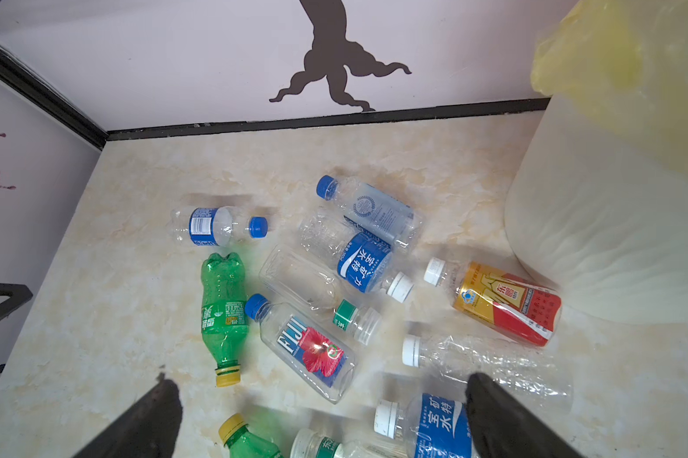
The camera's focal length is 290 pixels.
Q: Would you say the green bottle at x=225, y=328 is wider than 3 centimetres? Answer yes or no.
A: yes
